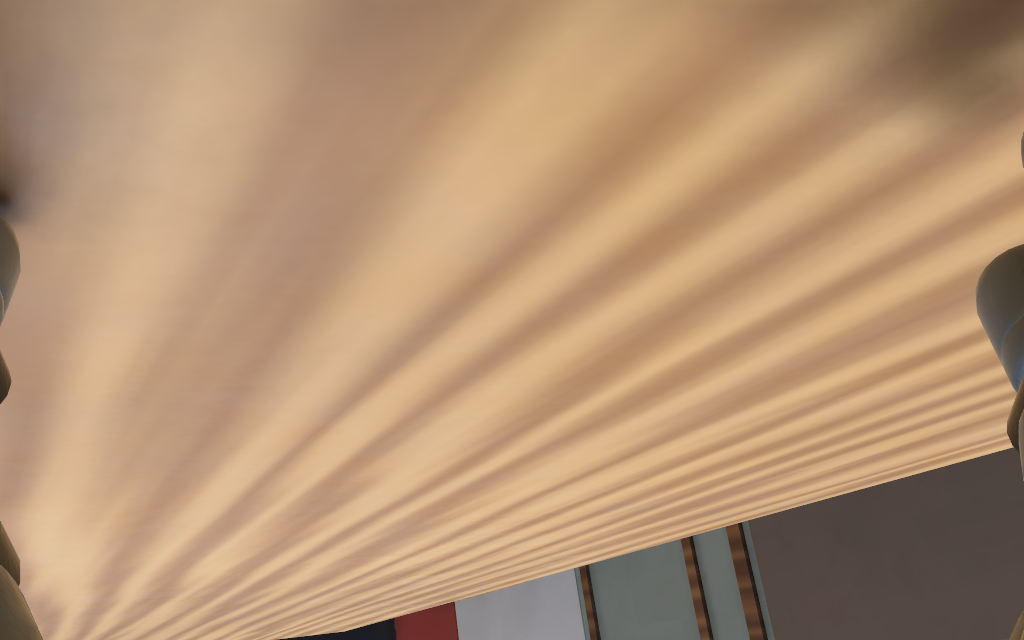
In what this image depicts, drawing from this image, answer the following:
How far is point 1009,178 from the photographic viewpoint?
0.566 feet

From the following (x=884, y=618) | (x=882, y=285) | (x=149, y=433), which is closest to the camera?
(x=882, y=285)

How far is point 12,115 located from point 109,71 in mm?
16

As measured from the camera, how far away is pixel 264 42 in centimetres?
10.7

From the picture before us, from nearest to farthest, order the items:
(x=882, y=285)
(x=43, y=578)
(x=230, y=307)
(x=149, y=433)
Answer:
1. (x=230, y=307)
2. (x=882, y=285)
3. (x=149, y=433)
4. (x=43, y=578)

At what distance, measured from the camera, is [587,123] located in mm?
134

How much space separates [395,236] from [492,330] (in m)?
0.057

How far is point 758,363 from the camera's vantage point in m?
0.271

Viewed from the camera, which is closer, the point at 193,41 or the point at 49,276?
the point at 193,41

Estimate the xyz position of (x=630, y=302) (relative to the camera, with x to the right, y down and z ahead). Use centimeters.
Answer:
(2.7, -0.4, 20.7)

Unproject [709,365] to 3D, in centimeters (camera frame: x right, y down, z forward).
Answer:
(5.7, 1.3, 26.5)

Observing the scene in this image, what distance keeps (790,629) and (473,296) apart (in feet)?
4.732

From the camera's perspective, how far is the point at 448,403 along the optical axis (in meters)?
0.264

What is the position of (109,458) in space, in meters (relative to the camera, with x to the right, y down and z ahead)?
(-0.118, 0.041, 0.269)

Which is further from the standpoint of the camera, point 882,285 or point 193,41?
point 882,285

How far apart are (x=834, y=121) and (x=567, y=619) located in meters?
2.557

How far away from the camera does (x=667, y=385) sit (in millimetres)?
280

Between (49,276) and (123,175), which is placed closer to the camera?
(123,175)

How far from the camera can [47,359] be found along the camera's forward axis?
19.0 cm

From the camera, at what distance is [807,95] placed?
5.31 inches

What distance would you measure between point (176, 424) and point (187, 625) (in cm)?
69.6

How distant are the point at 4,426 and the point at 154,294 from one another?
91 millimetres

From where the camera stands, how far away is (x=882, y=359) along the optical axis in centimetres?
28.7
